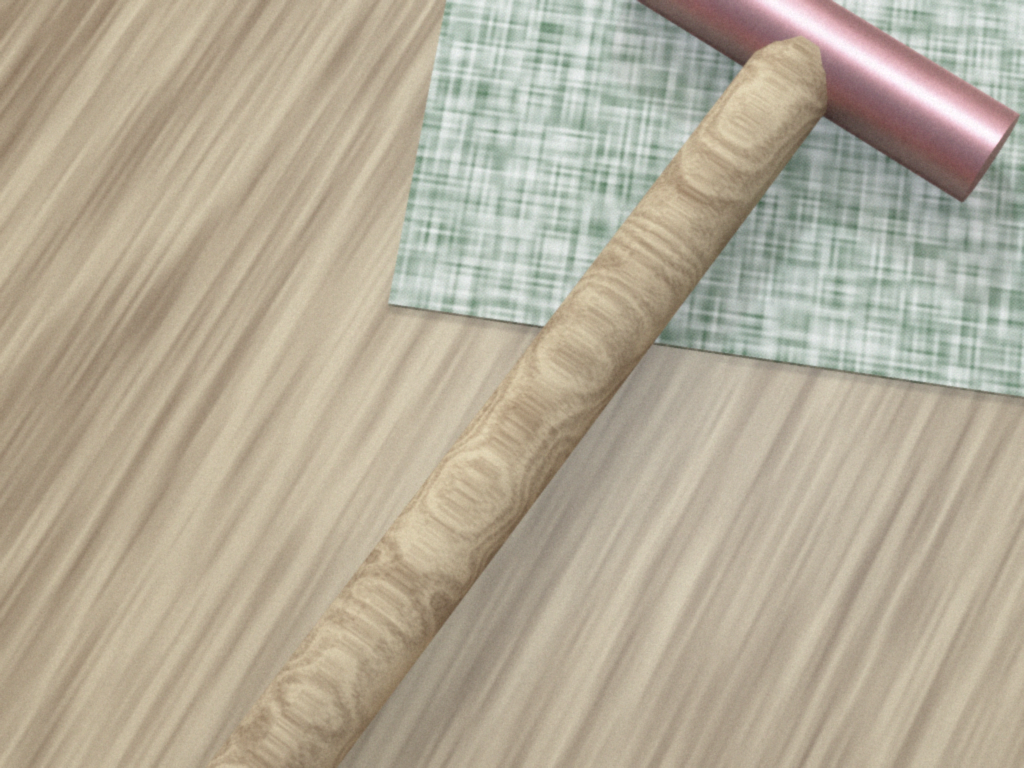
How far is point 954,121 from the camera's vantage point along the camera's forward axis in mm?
521

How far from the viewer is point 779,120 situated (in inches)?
20.60

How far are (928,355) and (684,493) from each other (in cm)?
7.4

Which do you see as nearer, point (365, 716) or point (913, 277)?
point (365, 716)

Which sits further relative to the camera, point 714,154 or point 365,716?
point 714,154

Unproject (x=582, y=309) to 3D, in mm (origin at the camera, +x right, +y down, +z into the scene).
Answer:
(18, -18, 505)

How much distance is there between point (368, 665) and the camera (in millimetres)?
475

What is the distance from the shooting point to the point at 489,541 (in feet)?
1.60

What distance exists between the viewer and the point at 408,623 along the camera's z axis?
1.571ft

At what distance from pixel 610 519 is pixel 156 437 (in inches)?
4.64

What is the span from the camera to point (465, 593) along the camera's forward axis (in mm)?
491

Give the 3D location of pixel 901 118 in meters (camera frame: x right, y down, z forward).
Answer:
(0.100, -0.068, 0.524)

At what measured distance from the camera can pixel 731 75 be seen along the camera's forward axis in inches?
21.83

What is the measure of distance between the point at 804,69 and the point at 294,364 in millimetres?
153

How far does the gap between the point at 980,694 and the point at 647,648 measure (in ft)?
0.27

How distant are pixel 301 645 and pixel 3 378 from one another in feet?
0.37

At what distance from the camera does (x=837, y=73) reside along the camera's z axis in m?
0.53

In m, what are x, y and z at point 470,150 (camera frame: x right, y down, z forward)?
(-0.011, -0.063, 0.547)

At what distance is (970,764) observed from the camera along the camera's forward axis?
0.49m

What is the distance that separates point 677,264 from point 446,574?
0.322 ft

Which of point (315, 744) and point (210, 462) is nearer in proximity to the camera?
point (315, 744)
